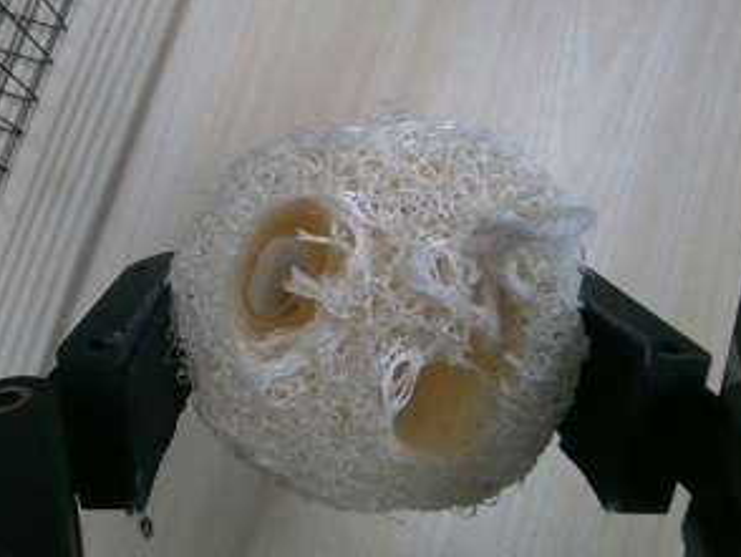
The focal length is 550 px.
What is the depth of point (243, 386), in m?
0.08
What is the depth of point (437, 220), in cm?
7.7
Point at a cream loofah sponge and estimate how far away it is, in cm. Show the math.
Location: (381, 260)
Edge pixels: (174, 306), (582, 322)
Size in the image = sqrt((582 - 174)^2 + (322 - 306)^2) = 408 px
Actual size: about 6.0 cm
Depth = focal length * actual size / size in the image = 550 * 6.0 / 408 = 8.1 cm
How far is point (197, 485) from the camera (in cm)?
17.7
